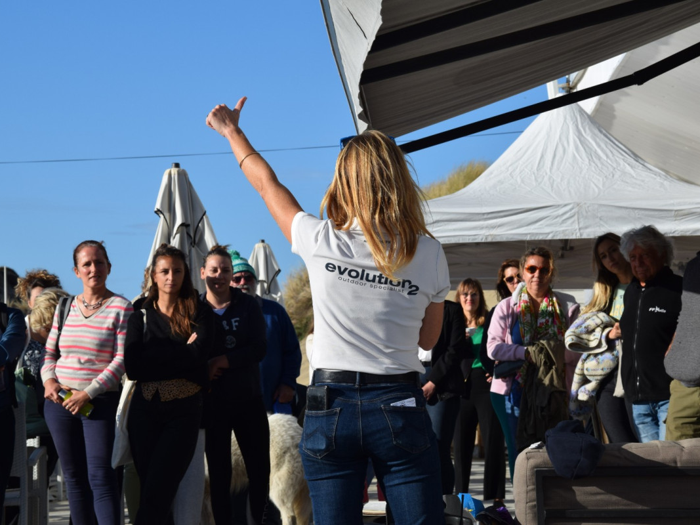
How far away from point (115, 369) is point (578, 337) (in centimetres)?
286

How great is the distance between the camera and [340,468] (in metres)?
2.33

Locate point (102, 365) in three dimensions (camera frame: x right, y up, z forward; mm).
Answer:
(-1496, -619, 5237)

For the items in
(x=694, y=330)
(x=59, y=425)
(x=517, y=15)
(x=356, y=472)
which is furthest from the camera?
(x=59, y=425)

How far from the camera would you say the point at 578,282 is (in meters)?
10.8

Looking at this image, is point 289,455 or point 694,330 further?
point 289,455

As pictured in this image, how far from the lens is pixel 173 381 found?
5004 mm

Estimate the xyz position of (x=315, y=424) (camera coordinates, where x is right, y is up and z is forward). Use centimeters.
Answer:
(-9, -44, 234)

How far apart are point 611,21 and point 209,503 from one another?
4104mm

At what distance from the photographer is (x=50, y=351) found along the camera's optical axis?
17.6ft

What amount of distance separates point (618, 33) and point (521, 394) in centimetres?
309

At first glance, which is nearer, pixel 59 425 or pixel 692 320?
pixel 692 320

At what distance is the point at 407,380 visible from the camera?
2.38 meters

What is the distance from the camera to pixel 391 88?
13.0 feet

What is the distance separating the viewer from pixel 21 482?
5.31m

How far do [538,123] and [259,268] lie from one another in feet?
22.7

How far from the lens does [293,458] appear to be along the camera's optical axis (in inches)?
230

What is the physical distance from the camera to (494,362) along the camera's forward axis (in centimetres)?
662

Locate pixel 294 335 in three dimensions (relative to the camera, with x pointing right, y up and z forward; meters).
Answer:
(-0.41, -0.55, 6.53)

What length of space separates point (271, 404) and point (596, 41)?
12.3 feet

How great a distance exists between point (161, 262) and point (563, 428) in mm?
2833

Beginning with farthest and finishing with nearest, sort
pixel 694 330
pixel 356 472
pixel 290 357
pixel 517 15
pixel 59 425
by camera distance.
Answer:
pixel 290 357
pixel 59 425
pixel 694 330
pixel 517 15
pixel 356 472

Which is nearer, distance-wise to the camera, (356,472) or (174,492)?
(356,472)
